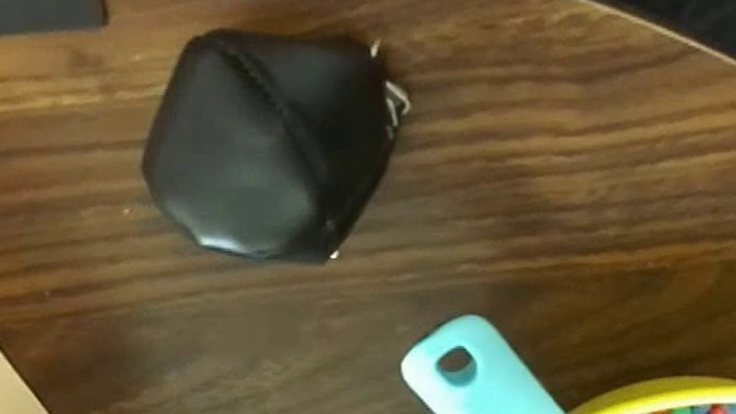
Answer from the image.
1. Less than 24 inches between the lens and the desk located at x=650, y=226? Answer yes or no.
Yes.
2. How far is the desk located at x=650, y=226 to pixel x=678, y=33? Answer in a sentence.
Measured point to point, the desk located at x=650, y=226 and pixel x=678, y=33 are 2.1 inches apart.
3. Along the viewing direction, how far away is pixel x=671, y=257? Answer in a sentence.
The camera's distance to pixel x=671, y=257 comes out to 11.6 inches.
4. In this image, which is closer: pixel x=283, y=78 or pixel x=13, y=260? Answer in a sentence.
Of pixel x=283, y=78 and pixel x=13, y=260, the shallower in depth is pixel x=283, y=78.
5. How far into the scene is pixel x=668, y=117, counting from the camera? Answer in a sentence.
Pixel x=668, y=117 lies at roughly 11.1 inches from the camera.
6. How far does the camera sit from pixel x=678, y=33? Answer in a sentence.
The range from the camera to pixel x=678, y=33 is 10.9 inches.
